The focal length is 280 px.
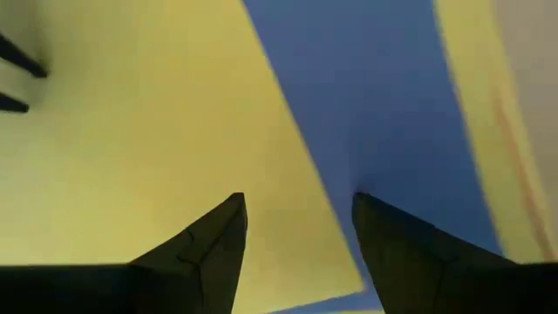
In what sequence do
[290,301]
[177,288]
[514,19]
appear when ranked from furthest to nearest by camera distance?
[290,301] → [514,19] → [177,288]

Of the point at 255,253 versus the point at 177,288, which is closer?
the point at 177,288

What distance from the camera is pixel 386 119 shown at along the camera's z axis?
107mm

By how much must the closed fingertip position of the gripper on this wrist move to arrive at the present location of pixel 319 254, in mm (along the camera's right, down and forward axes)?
(7, 22, 11)

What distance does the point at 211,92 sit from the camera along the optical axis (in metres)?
0.13

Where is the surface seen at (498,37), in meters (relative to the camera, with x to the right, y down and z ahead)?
(0.074, -0.041, 0.095)

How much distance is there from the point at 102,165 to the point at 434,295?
0.16m

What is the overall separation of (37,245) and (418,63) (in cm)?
22.7

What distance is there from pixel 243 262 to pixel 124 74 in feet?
0.36

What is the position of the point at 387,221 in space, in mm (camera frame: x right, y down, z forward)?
(31, 18, 80)

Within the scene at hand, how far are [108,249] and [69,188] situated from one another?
41 millimetres

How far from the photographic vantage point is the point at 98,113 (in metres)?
0.15

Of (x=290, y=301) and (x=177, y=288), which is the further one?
(x=290, y=301)

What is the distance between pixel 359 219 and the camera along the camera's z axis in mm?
99

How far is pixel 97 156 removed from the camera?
0.494 ft

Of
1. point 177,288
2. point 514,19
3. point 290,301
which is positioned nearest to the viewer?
point 177,288

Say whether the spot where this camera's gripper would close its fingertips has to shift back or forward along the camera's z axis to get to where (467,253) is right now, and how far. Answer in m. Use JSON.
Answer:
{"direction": "back", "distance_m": 0.048}

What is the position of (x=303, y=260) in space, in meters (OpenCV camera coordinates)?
(0.011, 0.044, 0.123)

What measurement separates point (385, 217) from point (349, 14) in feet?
0.25

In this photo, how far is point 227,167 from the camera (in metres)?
0.13

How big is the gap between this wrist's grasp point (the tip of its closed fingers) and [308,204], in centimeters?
1.1

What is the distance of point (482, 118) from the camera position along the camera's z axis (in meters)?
0.10

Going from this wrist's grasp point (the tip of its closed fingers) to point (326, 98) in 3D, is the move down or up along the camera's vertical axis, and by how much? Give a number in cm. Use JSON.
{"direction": "up", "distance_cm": 4.2}

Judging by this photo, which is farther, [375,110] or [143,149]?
[143,149]

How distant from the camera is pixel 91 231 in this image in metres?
0.16

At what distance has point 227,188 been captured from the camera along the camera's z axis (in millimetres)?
130

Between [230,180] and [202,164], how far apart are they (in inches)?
0.62
